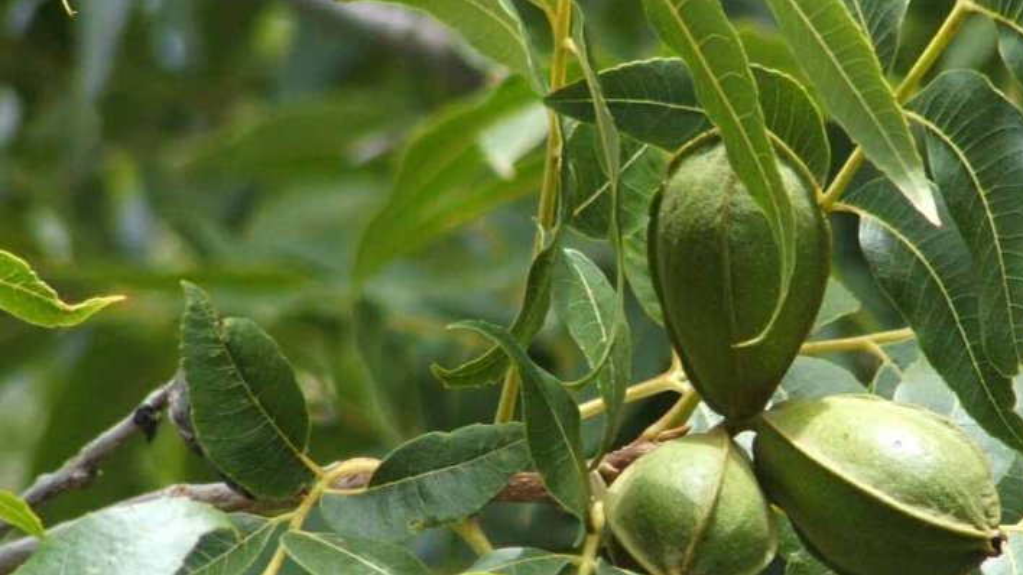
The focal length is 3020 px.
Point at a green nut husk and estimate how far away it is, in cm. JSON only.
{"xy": [734, 276], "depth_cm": 50.7}
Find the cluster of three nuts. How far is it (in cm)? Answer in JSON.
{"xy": [802, 448], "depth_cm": 50.9}
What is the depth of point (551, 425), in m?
0.502
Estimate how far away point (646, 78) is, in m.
0.513
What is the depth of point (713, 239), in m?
0.505
